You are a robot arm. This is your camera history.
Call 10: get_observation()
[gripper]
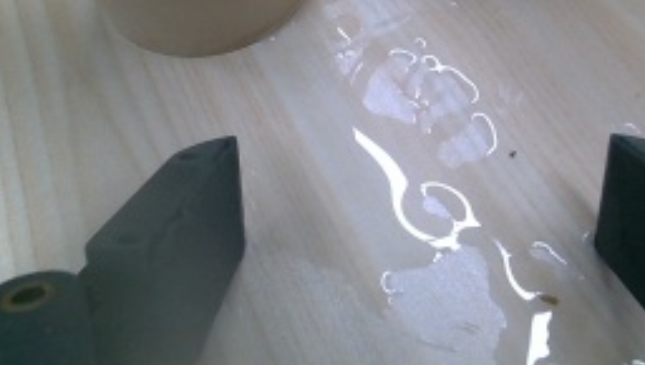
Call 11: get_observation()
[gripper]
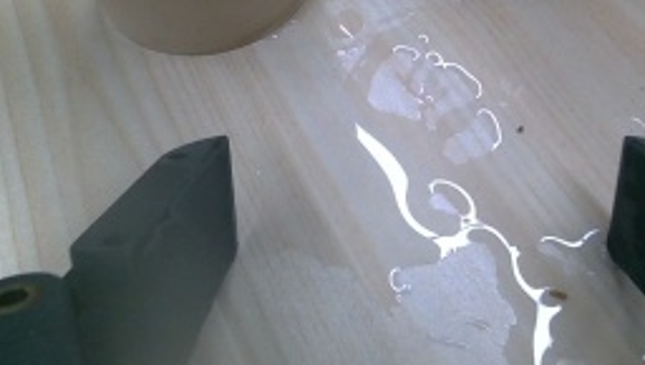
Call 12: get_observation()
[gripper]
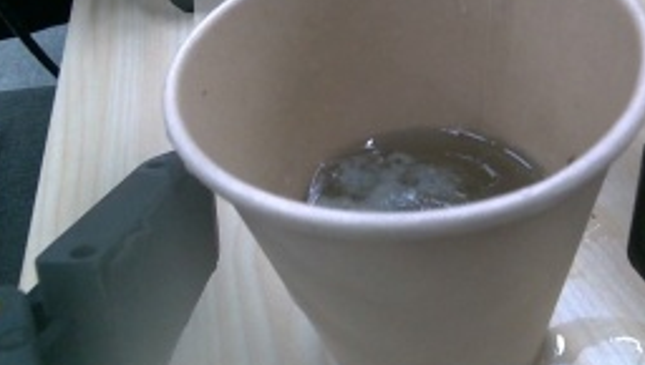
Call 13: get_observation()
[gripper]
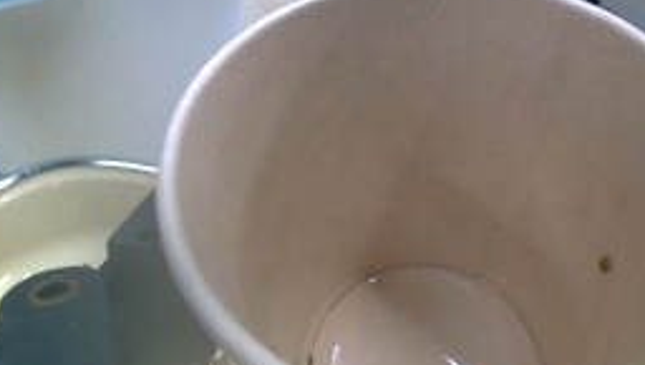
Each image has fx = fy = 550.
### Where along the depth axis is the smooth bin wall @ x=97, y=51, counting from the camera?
24.8 cm from the camera.

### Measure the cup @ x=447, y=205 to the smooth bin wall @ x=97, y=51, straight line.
They're about 18.6 cm apart.

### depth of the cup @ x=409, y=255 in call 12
Close to 6.4 cm.

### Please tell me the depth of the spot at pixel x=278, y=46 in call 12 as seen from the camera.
Depth: 10.8 cm.

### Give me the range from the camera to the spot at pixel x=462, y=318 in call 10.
Roughly 9.8 cm.

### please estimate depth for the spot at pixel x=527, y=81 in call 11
Approximately 11.8 cm.

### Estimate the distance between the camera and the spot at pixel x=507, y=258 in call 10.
About 10.2 cm from the camera.

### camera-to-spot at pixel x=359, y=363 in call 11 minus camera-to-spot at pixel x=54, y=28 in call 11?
-4.0 cm.

